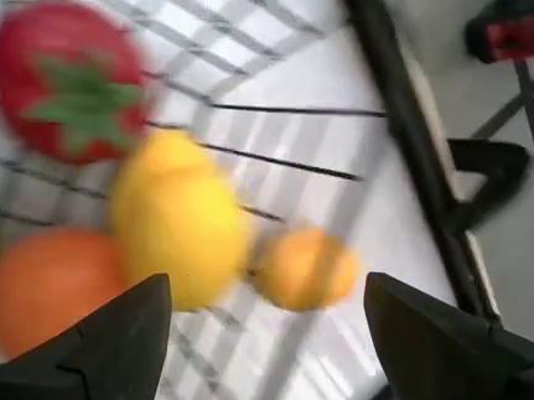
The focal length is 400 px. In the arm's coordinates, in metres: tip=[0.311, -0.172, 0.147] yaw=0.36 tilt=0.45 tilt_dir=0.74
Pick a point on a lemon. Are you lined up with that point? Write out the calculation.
Lemon: pixel (181, 224)
Where the gripper would land: (188, 237)
Offset right in the picture ≈ -0.002 m
Offset up in the picture ≈ 0.005 m
Picture right, in the arm's axes = (cos(yaw), sin(yaw)) = (cos(0.36), sin(0.36)) = (0.936, 0.352)
Picture up, in the arm's axes = (-sin(yaw), cos(yaw)) = (-0.352, 0.936)
Move = offset right × picture right + offset up × picture up = -0.002 × (0.936, 0.352) + 0.005 × (-0.352, 0.936) = (-0.004, 0.004) m
Target = tip + move = (0.311, -0.172) + (-0.004, 0.004) = (0.307, -0.168) m
Distance to move = √((-0.004)² + 0.004²) = 0.006 m
Lined up (within 0.02 m)? 0.006 < 0.02, so yes
